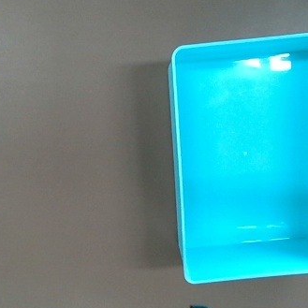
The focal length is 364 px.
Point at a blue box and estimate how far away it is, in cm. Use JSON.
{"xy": [267, 156], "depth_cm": 57.1}
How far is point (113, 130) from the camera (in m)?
0.565
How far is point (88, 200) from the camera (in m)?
0.589
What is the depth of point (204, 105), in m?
0.556
